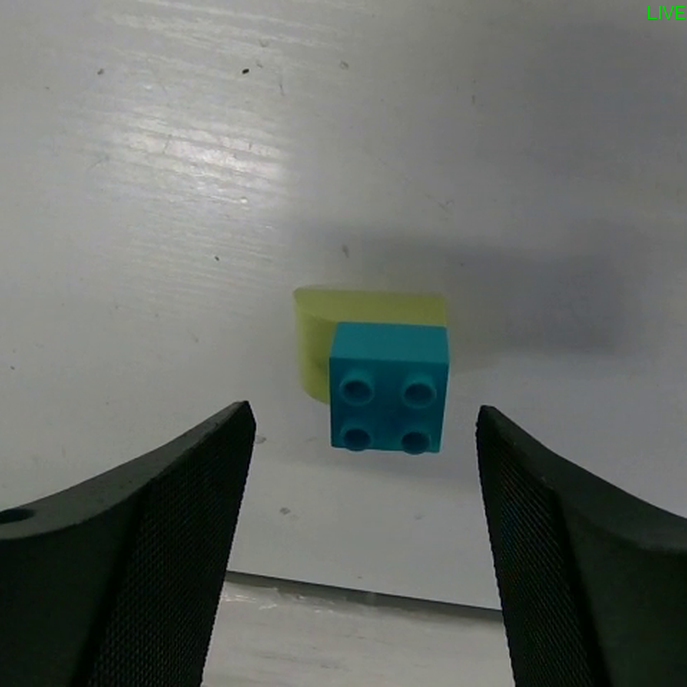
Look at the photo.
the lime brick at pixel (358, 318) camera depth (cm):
16.1
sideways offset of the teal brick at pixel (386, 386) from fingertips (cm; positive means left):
-0.7
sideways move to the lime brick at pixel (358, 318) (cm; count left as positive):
0.2
